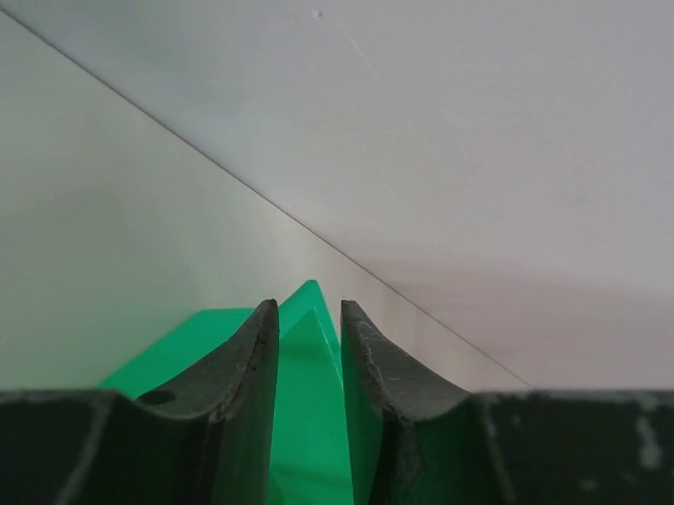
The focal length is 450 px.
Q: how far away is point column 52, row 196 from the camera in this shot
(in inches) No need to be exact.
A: 7in
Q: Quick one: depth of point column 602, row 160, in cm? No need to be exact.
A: 21cm
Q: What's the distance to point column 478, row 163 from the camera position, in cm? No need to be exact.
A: 23cm
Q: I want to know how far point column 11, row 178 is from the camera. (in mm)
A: 173mm
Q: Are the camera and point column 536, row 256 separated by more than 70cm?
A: No
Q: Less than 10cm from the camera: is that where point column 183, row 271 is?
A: No
